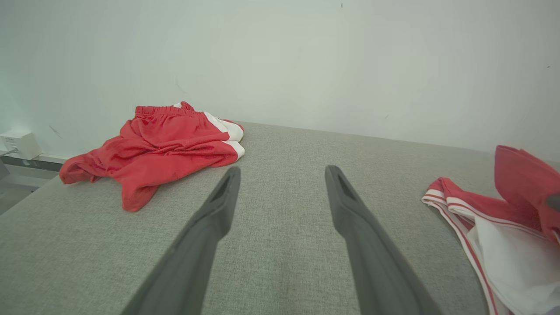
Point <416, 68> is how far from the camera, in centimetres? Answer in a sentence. The depth of point <416, 68> is 51.7 cm.
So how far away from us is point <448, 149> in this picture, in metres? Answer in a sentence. From the viewpoint of this photo, point <448, 149> is 0.425 m away.
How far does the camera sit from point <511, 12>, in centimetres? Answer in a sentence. The range from the camera to point <511, 12> is 44.3 cm.
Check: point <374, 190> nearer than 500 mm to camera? Yes.
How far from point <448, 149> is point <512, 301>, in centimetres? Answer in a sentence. distance from point <512, 301> to point <448, 149> is roughly 32.6 cm
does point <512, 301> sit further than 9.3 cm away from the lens Yes.
